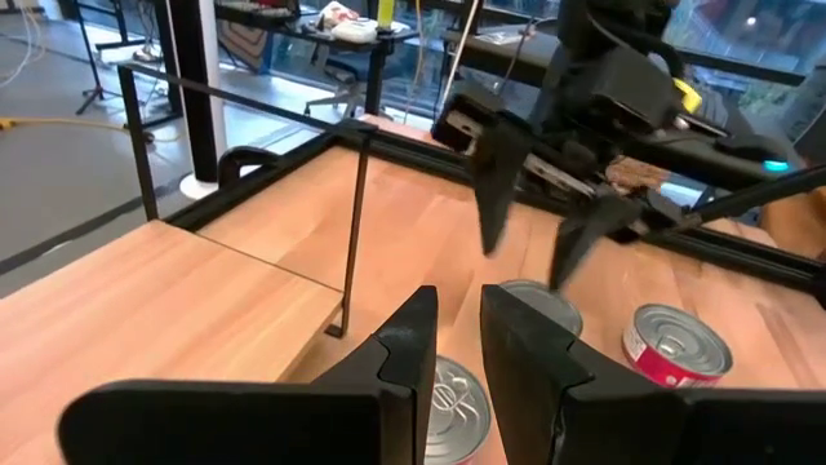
Report the horizontal and vertical correction that brings the gripper in line with the red-sided can at (x=678, y=353).
8.6 in right; 6.5 in down
How long is a straight line from the fingertips to the silver-lidded can at (x=460, y=406)?
roughly 8.0 in
gripper pushed 10 in where it points... still short of the red-sided can at (x=678, y=353)? Write 1 for yes and 0 for no.
0
